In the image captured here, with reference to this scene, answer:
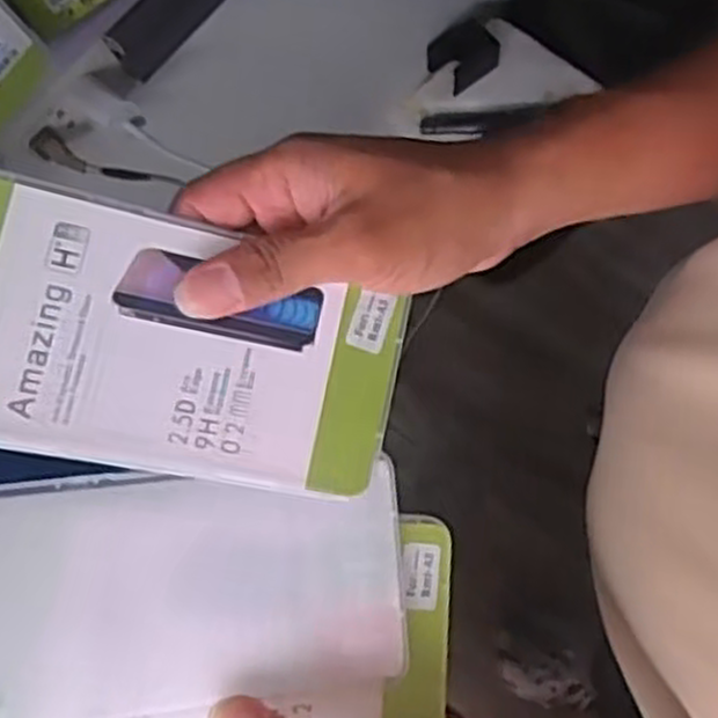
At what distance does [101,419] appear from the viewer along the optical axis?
0.325m

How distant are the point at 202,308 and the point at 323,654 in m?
0.142

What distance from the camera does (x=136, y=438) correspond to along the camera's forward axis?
1.079ft

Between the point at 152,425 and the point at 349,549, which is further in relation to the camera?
the point at 349,549

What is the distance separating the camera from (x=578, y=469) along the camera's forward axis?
1.399 m

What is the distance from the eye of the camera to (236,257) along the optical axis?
32.5 centimetres

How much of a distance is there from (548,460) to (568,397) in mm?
104

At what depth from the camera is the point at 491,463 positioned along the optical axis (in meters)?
1.420

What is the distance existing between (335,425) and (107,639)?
112 mm

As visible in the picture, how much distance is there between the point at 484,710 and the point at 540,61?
0.892m

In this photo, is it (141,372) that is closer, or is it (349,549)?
(141,372)

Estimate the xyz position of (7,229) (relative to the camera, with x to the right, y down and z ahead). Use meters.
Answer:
(-0.118, -0.046, 0.316)

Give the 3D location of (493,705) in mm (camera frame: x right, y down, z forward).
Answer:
(191, 470, 1263)

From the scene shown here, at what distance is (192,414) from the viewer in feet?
1.099

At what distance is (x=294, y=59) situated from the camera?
1.043 metres

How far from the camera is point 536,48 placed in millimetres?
1157

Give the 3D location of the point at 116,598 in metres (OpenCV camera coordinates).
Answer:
(-0.088, 0.087, 0.355)

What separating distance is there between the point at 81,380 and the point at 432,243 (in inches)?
5.17

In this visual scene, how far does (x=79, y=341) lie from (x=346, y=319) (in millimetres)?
96

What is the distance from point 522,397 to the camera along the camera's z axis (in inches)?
56.19
